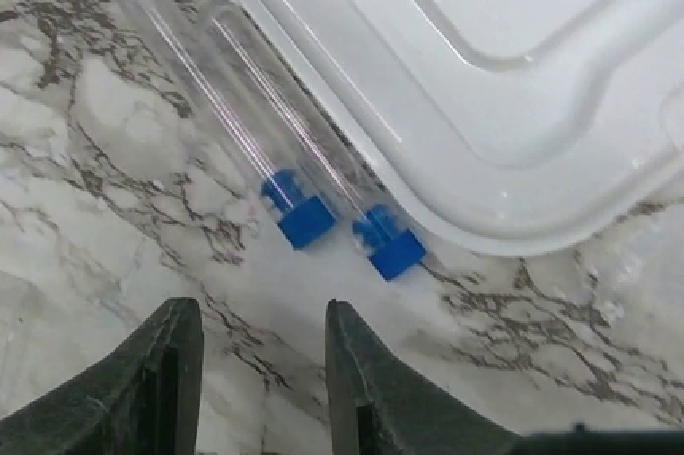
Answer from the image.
Input: Which side edge of the image is the blue cap at (307,221) not nearer to than the white lid at (541,8), right or left?
Output: Right
Input: If someone named the wrong side of the blue cap at (307,221) for the white lid at (541,8) from the camera's view, which side would the error say: right or left?
Output: Left
Input: A horizontal line sweeps down the photo from the top edge. Which of the blue cap at (307,221) or the white lid at (541,8) does it touch first?
Output: The white lid
